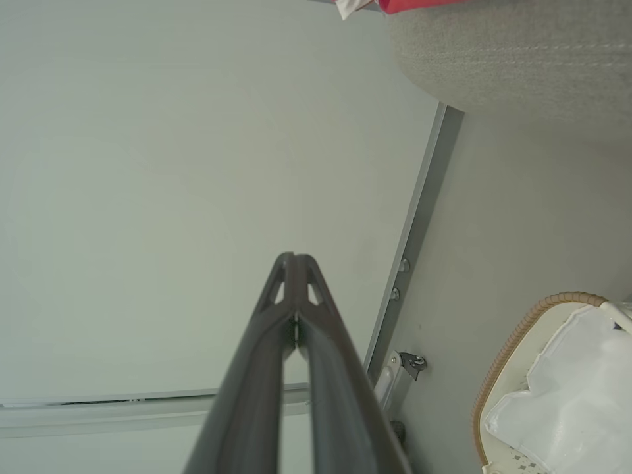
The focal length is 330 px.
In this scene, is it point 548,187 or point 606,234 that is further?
point 548,187

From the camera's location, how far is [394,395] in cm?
102.6

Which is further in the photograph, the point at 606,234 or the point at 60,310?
the point at 60,310

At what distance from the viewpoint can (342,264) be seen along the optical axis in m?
0.839

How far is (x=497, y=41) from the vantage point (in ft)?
0.700

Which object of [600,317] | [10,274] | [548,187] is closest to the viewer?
[600,317]

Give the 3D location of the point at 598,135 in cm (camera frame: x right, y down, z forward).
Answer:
(17.9, -6.4, 21.9)

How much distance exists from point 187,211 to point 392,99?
0.472 meters

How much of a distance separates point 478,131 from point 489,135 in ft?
0.115

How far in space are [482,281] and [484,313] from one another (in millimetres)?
66

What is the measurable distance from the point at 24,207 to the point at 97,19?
37.0 centimetres

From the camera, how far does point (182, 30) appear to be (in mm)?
538

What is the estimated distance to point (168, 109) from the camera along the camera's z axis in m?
0.582

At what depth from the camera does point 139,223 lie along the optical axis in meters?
0.657

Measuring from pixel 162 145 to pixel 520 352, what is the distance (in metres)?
0.667

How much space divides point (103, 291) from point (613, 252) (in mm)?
932

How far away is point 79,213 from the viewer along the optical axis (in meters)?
0.613

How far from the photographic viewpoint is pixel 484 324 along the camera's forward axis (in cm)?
68.1

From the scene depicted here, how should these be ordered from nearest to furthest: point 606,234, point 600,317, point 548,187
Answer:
point 600,317, point 606,234, point 548,187

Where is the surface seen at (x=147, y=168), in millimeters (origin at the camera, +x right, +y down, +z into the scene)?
(-328, -134, 615)

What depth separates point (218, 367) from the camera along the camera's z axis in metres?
0.899

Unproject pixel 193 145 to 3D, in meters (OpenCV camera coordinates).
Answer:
(-0.236, -0.177, 0.620)

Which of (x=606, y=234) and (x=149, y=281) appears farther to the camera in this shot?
(x=149, y=281)
